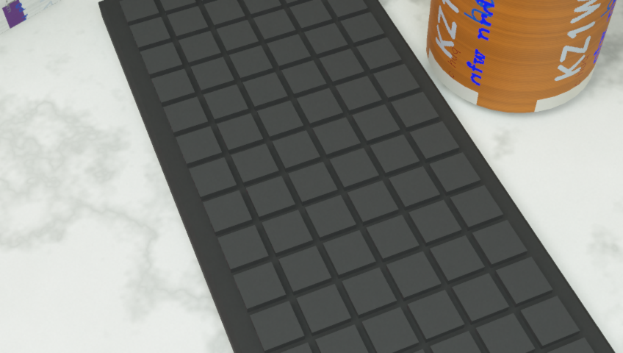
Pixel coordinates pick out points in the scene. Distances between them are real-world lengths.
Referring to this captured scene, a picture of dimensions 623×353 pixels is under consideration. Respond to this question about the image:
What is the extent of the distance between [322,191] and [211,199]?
0.047m

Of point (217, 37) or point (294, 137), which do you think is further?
point (217, 37)

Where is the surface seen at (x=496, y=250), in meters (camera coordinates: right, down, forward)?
(0.073, 0.029, 0.359)

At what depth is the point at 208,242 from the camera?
0.368 m

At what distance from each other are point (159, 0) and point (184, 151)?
100 mm

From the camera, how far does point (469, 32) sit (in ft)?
1.281

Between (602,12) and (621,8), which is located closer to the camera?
(602,12)

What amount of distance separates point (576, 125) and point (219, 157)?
165 millimetres

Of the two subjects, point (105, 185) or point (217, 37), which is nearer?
point (105, 185)

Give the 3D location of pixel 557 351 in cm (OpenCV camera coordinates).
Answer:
(9.0, 6.4, 33.3)

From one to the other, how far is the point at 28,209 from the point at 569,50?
0.244 metres

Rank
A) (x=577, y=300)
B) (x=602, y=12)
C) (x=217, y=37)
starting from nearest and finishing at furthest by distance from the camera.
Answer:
(x=577, y=300) → (x=602, y=12) → (x=217, y=37)

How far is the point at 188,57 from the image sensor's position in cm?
42.7

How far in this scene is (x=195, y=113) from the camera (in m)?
0.406

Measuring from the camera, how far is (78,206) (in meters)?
0.398

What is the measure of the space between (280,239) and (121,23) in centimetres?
15.2

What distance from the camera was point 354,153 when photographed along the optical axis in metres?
0.390

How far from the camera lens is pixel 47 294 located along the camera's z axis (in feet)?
1.219

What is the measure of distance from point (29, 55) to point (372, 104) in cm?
17.7

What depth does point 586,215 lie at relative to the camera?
38.9cm

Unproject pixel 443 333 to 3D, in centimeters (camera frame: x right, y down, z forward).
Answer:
(4.9, 5.8, 33.9)

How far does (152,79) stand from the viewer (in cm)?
41.9

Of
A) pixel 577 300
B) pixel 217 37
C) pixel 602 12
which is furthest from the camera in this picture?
pixel 217 37
